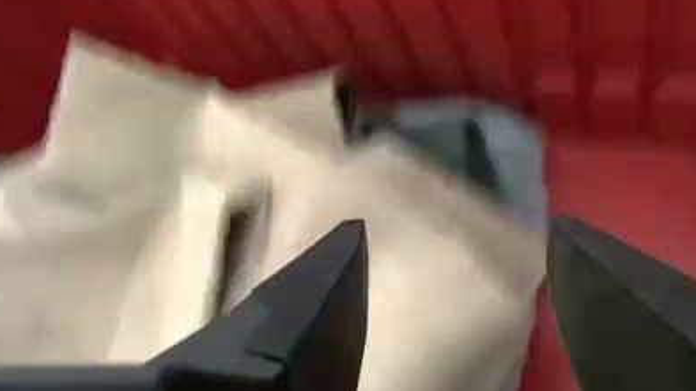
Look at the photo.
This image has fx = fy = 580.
- Tell me the distance from the viewpoint to the spot at pixel (659, 308).
1: 66 mm
2: 30 mm
- 1
- Camera distance of the spot at pixel (333, 322)?
1: 128 mm
2: 76 mm
3: 45 mm
- 2
- How far is it from the spot at pixel (672, 324) over to the spot at pixel (652, 287)?
- 9 mm.
